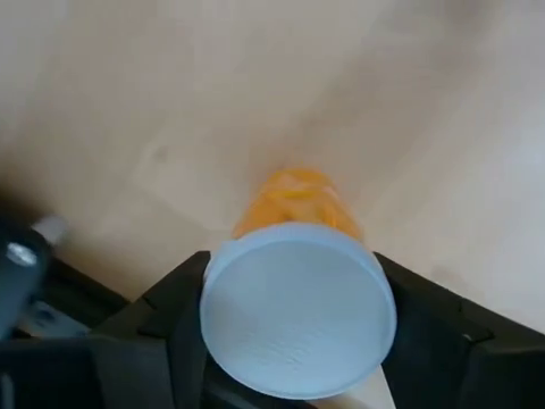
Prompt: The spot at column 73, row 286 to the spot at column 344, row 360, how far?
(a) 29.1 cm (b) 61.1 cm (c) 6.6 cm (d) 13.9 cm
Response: d

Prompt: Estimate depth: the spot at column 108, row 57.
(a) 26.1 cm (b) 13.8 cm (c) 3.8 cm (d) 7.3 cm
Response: b

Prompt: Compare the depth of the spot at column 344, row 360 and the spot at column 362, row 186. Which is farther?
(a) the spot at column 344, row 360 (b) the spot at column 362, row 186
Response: b

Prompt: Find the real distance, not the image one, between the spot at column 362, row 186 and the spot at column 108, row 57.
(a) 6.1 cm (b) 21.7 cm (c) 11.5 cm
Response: c

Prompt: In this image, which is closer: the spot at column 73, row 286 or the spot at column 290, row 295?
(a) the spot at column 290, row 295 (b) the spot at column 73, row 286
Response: a

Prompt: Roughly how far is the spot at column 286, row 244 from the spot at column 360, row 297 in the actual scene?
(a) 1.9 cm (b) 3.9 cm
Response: a

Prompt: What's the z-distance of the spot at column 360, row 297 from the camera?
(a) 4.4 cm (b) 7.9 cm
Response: b

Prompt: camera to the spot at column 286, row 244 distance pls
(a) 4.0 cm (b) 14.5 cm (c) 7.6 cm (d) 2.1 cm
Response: c

